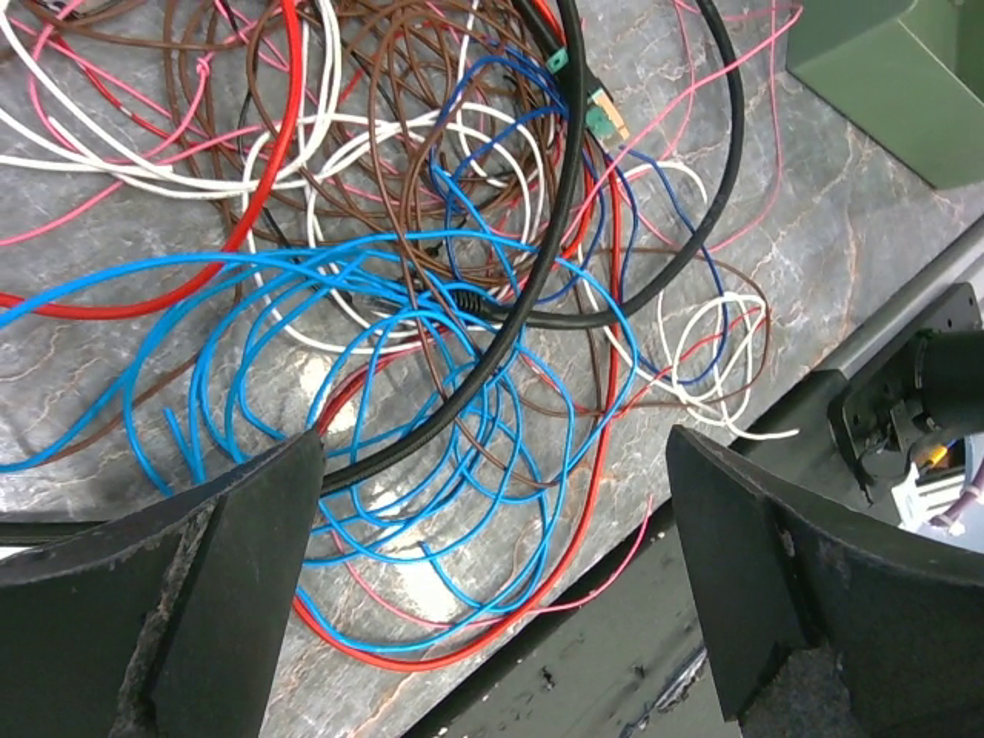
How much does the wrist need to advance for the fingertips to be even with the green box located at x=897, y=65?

25.4 centimeters.

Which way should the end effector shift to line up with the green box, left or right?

Going by the photo, right.

